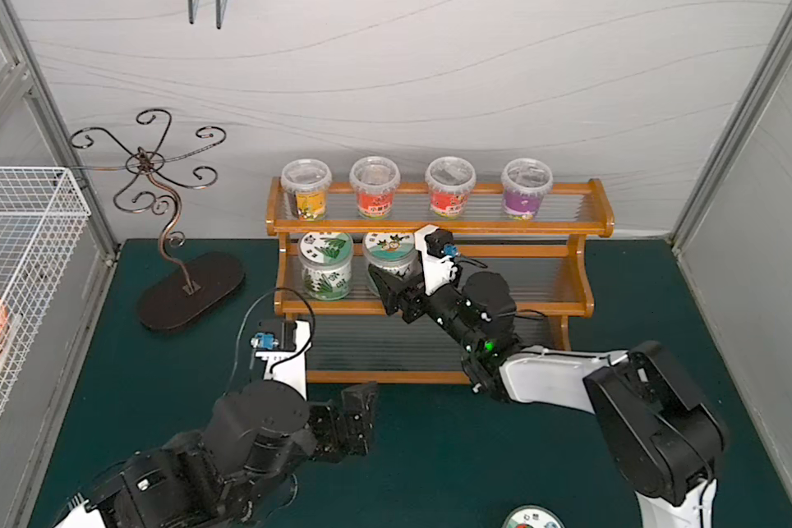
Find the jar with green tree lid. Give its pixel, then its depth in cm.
(326, 255), 89.5 cm
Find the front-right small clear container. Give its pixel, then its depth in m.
(526, 180), 0.842 m
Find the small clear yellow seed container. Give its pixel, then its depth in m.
(306, 181), 0.828 m
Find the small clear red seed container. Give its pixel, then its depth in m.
(375, 180), 0.837 m
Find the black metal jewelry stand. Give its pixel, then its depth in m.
(206, 278), 1.156 m
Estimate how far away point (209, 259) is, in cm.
119.4
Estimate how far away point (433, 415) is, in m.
1.012
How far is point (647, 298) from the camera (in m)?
1.177
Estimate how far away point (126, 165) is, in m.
0.906
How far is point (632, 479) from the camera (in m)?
0.578
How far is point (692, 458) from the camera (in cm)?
55.5
